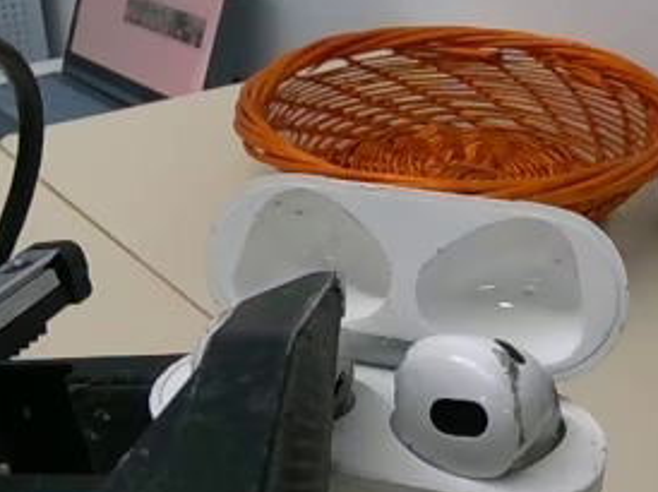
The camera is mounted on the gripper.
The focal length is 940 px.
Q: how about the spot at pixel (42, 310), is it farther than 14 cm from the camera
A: yep
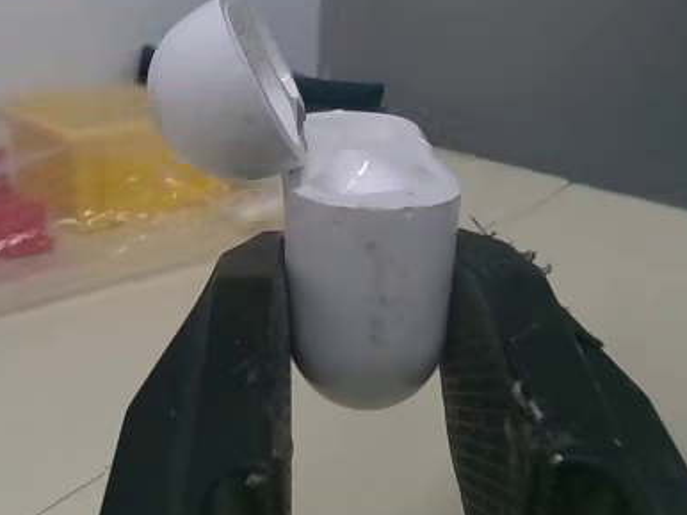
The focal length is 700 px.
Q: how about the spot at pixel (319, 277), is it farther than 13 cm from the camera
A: nope
